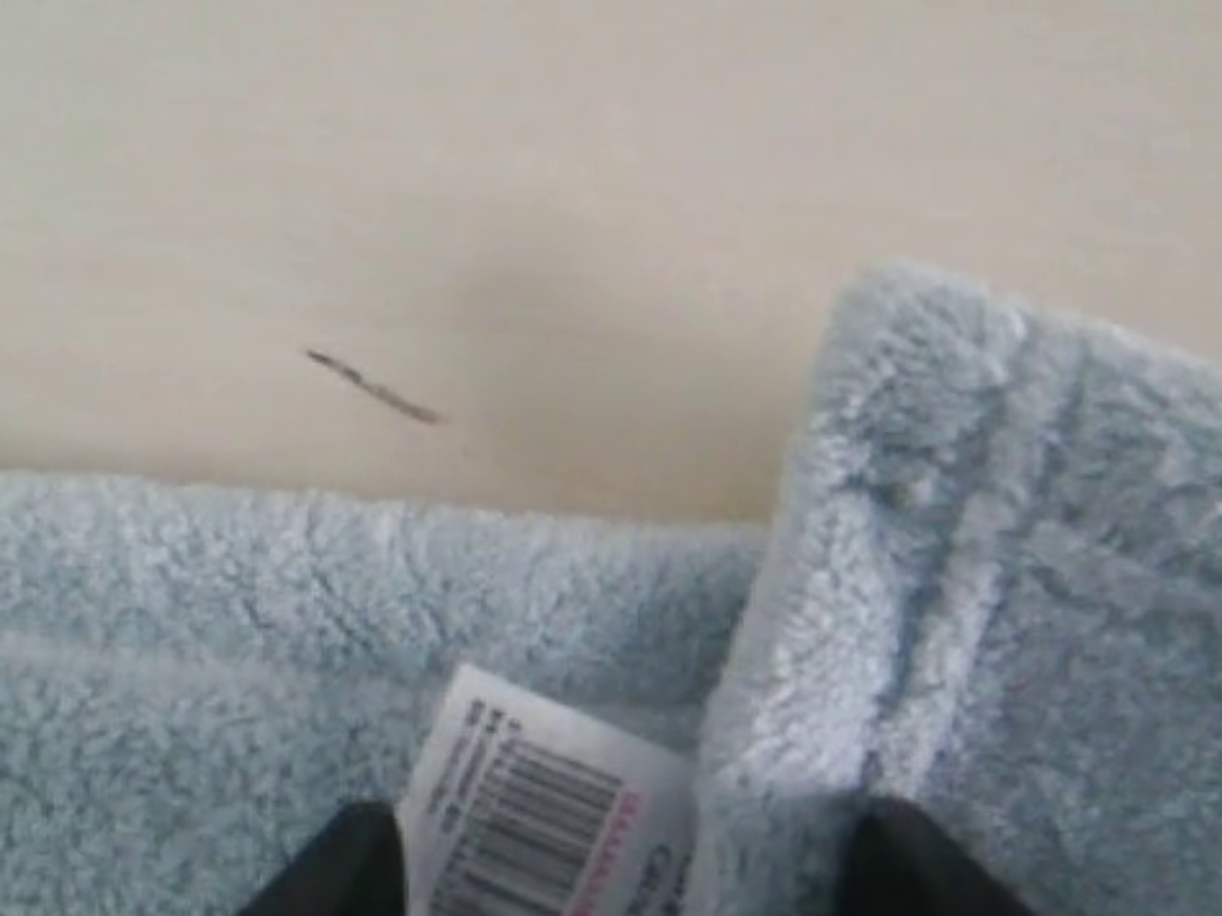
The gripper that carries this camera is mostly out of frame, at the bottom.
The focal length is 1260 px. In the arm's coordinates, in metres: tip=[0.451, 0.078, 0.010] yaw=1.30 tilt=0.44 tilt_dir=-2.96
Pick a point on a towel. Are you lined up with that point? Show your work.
Towel: pixel (75, 768)
Spot straight below the gripper: (642, 883)
Error right in the image ≈ -0.064 m
Error up in the image ≈ 0.008 m
Image right, in the arm's axes = (cos(yaw), sin(yaw)) = (cos(1.30), sin(1.30)) = (0.267, 0.964)
Image up, in the arm's axes = (-sin(yaw), cos(yaw)) = (-0.964, 0.267)
Move = error right × image right + error up × image up = -0.064 × (0.267, 0.964) + 0.008 × (-0.964, 0.267) = (-0.025, -0.060) m
Goal = tip + move = (0.451, 0.078) + (-0.025, -0.060) = (0.426, 0.018) m
Length of the move = √((-0.025)² + (-0.060)²) = 0.065 m
Lined up (within 0.02 m)? 0.065 ≥ 0.02, so no
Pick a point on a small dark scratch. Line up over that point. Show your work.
Small dark scratch: pixel (371, 389)
Spot straight below the gripper: (642, 883)
Error right in the image ≈ -0.034 m
Error up in the image ≈ 0.051 m
Image right, in the arm's axes = (cos(yaw), sin(yaw)) = (cos(1.30), sin(1.30)) = (0.267, 0.964)
Image up, in the arm's axes = (-sin(yaw), cos(yaw)) = (-0.964, 0.267)
Move = error right × image right + error up × image up = -0.034 × (0.267, 0.964) + 0.051 × (-0.964, 0.267) = (-0.058, -0.019) m
Goal = tip + move = (0.451, 0.078) + (-0.058, -0.019) = (0.393, 0.059) m
Length of the move = √((-0.058)² + (-0.019)²) = 0.061 m
Already lined up (within 0.02 m)? 0.061 ≥ 0.02, so no
